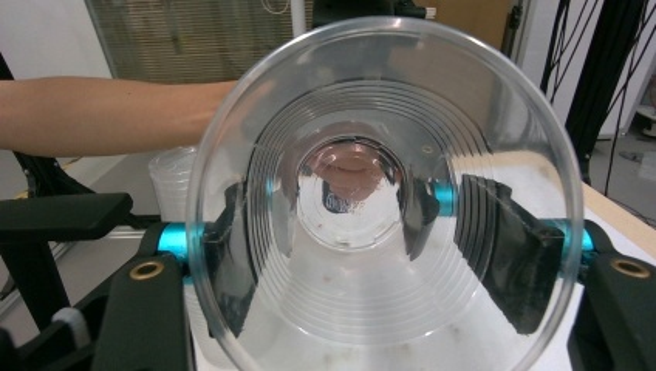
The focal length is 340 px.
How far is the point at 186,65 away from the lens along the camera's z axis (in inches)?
87.04

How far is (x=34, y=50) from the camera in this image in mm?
1965

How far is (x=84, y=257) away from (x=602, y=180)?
253.0 cm

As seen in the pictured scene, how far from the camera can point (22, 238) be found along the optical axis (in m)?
0.42

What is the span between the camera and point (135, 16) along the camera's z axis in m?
2.04

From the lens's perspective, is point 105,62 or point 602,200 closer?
point 602,200

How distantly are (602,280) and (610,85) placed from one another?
142.6cm

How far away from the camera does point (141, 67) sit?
2190 millimetres

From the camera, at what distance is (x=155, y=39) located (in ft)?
6.94

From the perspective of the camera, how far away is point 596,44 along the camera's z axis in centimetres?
109.6

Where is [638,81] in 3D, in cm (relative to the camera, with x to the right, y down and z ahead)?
(179.9, -60.2, 193.9)

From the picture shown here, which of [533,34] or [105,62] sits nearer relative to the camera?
[533,34]

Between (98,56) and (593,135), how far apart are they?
8.731 ft

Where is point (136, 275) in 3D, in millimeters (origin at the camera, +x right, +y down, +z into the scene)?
(-36, 17, 64)

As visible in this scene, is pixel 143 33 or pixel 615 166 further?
pixel 143 33

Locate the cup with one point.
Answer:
(372, 308)

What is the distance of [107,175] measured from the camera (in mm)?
2206

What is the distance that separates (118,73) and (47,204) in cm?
213.8
